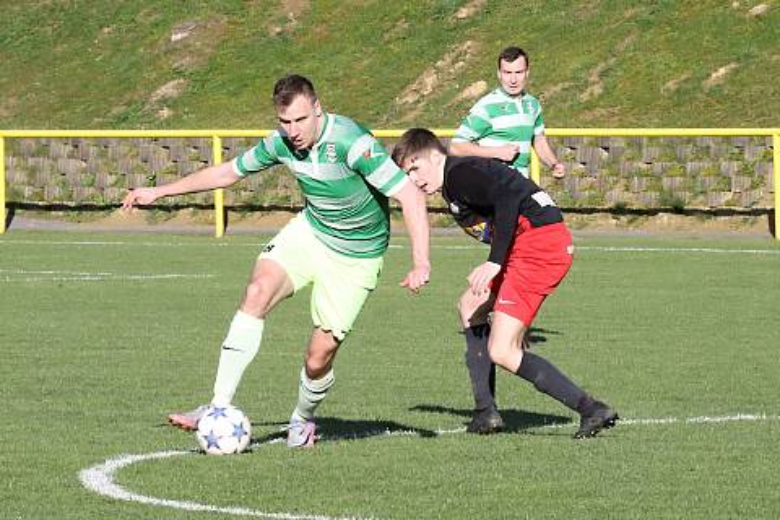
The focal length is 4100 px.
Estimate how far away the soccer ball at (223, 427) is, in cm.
1853.2
